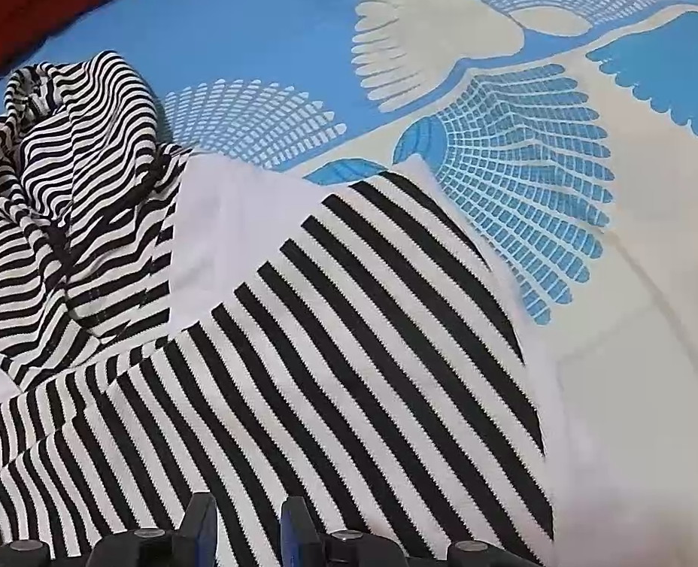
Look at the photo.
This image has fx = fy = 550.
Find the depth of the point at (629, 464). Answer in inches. 8.0 in.
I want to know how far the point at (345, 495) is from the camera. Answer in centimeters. 21.3 cm.
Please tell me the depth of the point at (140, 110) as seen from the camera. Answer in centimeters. 37.9 cm.
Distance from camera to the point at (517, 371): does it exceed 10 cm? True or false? True.
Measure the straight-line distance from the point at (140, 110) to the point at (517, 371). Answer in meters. 0.315 m.
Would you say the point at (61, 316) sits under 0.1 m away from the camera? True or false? False.
